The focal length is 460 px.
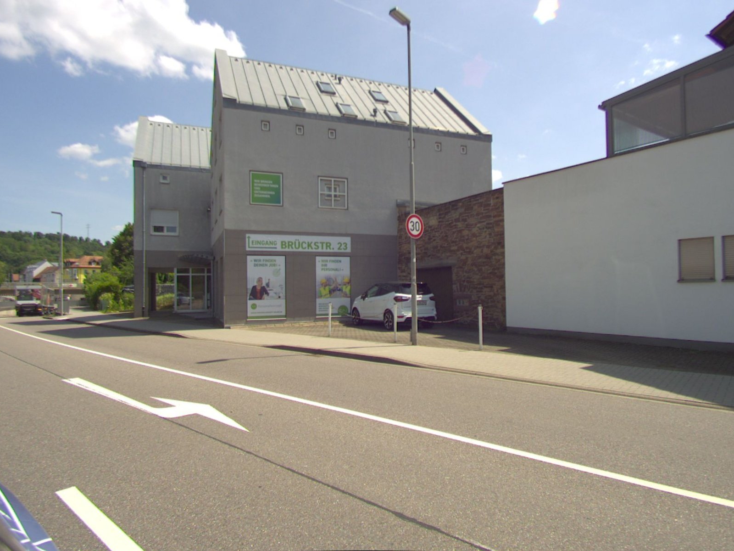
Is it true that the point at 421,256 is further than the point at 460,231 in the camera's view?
Yes

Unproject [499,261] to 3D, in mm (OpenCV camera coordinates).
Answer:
(4324, -449, 14964)

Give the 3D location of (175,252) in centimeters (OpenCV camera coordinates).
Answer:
(-1106, -129, 2638)

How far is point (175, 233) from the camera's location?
87.1 ft

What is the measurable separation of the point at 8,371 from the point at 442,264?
43.2 ft

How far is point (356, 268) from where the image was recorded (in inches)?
761

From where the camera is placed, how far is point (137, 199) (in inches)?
1015

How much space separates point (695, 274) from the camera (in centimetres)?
990

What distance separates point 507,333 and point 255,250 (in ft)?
32.0

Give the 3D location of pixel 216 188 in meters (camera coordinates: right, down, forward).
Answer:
(-6.91, -3.88, 21.01)

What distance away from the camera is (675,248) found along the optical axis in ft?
33.4

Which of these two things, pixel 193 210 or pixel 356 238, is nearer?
pixel 356 238

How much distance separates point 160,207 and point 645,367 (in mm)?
25265

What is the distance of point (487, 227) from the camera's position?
1538 cm

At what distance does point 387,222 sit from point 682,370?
13.4m

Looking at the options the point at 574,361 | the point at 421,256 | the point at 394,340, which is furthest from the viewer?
the point at 421,256

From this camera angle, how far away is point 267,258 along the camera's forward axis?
17957 millimetres

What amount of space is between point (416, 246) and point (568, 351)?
9234 mm

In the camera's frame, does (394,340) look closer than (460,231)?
Yes

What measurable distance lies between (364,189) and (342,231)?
2.05 meters

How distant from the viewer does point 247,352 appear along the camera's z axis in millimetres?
11287

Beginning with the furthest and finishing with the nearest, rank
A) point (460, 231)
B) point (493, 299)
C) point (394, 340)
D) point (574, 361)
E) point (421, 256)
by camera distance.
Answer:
point (421, 256) > point (460, 231) > point (493, 299) > point (394, 340) > point (574, 361)

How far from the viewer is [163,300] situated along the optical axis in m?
37.1
